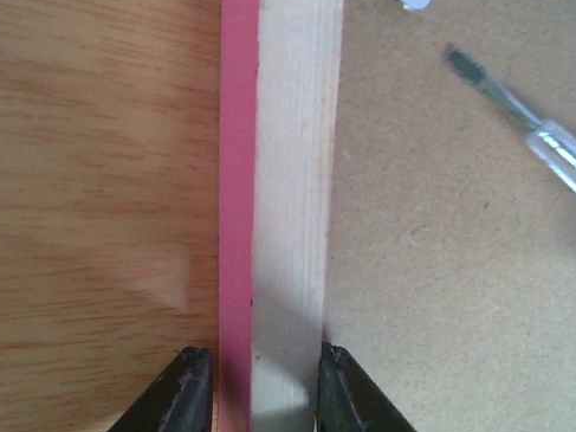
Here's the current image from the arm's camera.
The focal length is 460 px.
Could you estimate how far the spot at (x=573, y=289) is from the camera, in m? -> 0.128 m
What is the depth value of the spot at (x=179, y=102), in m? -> 0.084 m
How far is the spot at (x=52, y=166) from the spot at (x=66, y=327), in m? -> 0.031 m
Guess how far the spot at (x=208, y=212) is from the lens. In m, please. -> 0.092 m
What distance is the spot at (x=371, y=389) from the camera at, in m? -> 0.073 m
